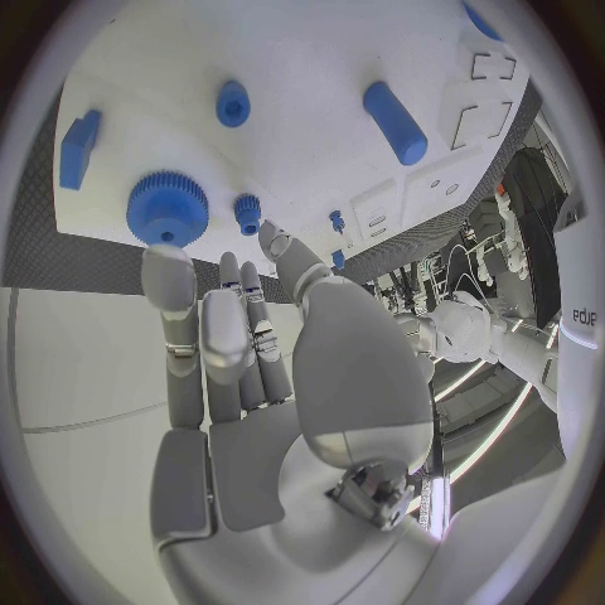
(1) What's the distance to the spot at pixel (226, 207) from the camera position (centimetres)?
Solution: Its depth is about 12.7 cm.
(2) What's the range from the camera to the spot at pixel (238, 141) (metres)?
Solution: About 0.075 m from the camera.
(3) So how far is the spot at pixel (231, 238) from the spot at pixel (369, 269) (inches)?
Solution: It comes to 16.5 in.
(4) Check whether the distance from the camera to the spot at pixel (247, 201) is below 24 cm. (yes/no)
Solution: Yes.
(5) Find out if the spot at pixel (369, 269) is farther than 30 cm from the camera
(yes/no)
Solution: Yes.
